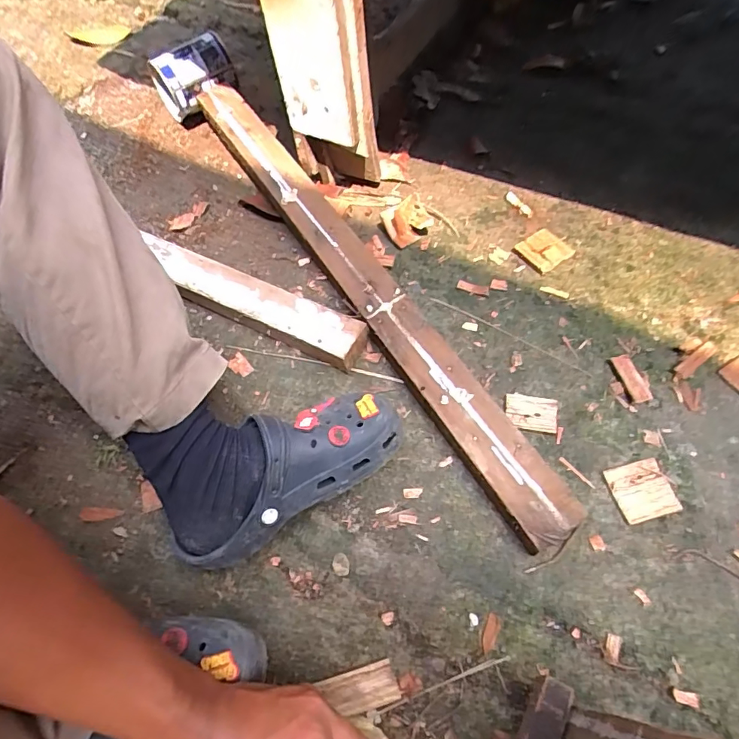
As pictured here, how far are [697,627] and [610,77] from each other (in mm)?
904

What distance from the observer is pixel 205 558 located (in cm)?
45.7

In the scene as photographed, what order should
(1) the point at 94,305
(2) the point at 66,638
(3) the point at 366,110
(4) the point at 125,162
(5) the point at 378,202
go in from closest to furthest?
(2) the point at 66,638
(1) the point at 94,305
(3) the point at 366,110
(5) the point at 378,202
(4) the point at 125,162

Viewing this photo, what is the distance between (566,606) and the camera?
18.49 inches

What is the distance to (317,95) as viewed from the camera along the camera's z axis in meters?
0.624

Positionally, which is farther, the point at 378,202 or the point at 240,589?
the point at 378,202

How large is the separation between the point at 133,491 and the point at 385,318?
354 mm

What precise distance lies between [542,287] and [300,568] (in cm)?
46.7

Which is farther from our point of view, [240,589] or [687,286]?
[687,286]

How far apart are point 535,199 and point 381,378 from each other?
0.383 metres

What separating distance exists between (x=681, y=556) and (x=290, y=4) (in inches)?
28.79

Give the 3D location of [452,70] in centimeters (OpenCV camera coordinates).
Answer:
(15.6, -56.1, 89.8)

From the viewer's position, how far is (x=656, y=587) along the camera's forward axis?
472mm

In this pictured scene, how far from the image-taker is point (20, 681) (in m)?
0.240

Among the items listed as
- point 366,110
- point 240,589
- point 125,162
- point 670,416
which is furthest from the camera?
point 125,162

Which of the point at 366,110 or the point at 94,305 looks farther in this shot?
the point at 366,110

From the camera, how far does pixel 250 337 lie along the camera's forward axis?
645 millimetres

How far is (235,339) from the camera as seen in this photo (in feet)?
2.128

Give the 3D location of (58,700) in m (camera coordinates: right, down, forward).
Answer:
(-0.166, 0.176, 0.255)

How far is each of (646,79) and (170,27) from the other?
0.980 m

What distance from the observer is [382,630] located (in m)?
0.464

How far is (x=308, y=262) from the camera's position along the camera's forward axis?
0.712 m

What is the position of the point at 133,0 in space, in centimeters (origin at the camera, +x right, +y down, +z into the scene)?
(-55.5, -86.9, 112.8)
